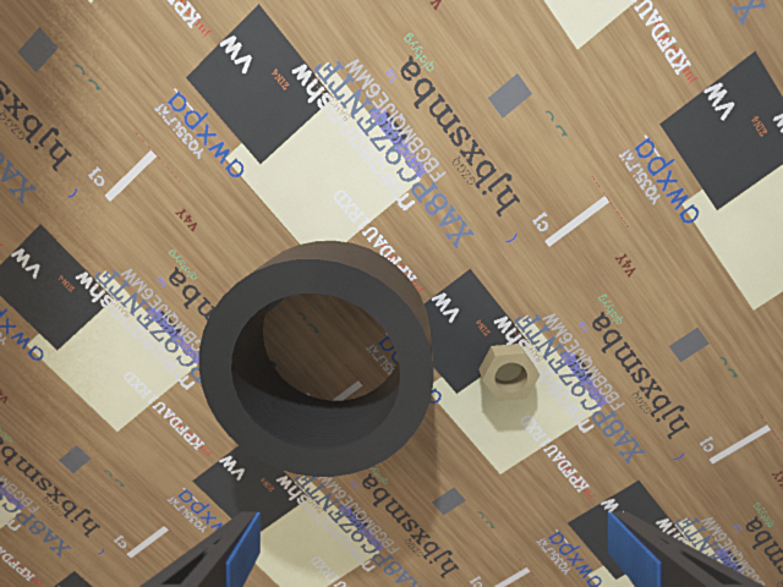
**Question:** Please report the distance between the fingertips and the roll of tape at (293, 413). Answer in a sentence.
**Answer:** Measured at the fingertips, my distance to the roll of tape is 142 mm.

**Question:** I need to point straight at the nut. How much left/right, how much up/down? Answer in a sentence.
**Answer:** The in-plane displacement between the gripper axis and the nut amounts to 53 mm to the right and 11 mm up.

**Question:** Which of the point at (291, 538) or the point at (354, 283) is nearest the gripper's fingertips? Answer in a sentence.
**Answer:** Between the point at (354, 283) and the point at (291, 538), the end-of-arm tool is nearest to the point at (354, 283).

